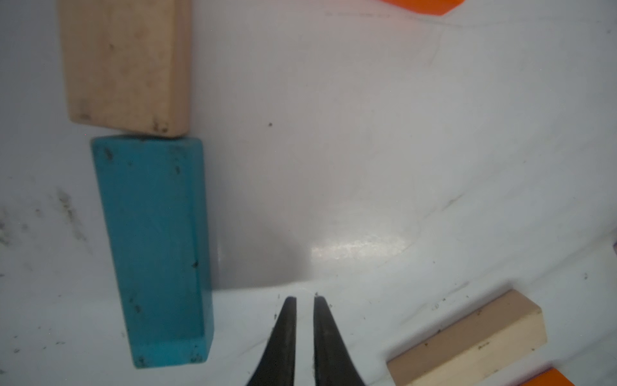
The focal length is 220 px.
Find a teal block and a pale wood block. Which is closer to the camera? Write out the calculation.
Teal block: at (148, 170), depth ≈ 7.2 cm
Pale wood block: at (496, 335), depth ≈ 11.6 cm
Depths: 7.2 < 11.6
Closer: teal block
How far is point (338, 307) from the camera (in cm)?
11.5
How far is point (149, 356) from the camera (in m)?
0.09
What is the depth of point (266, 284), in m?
0.10
